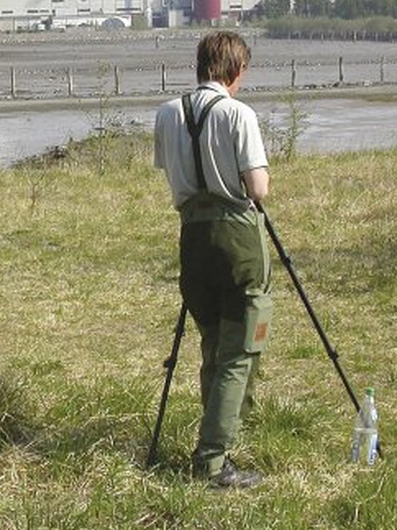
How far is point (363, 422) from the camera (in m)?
6.04
